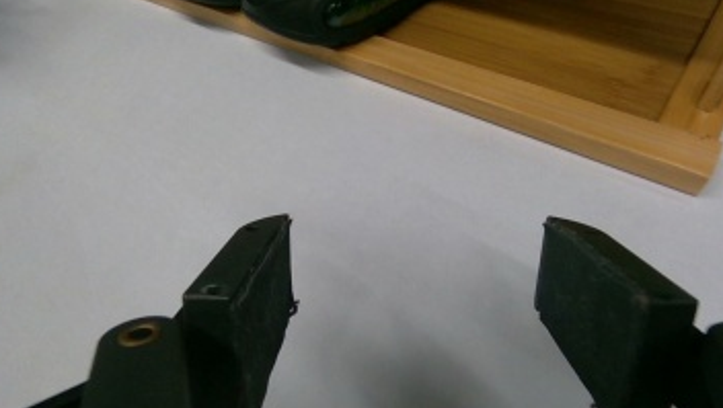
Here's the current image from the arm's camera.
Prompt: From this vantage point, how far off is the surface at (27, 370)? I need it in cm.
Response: Roughly 14.3 cm from the viewpoint.

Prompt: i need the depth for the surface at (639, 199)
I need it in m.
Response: Close to 0.152 m.

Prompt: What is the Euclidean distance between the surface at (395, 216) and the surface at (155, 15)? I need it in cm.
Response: 22.2 cm or so.

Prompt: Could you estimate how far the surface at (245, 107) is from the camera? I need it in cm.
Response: The depth is 21.2 cm.

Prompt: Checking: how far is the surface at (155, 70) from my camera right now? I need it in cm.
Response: 24.2 cm or so.

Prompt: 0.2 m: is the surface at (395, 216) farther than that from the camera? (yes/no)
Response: no

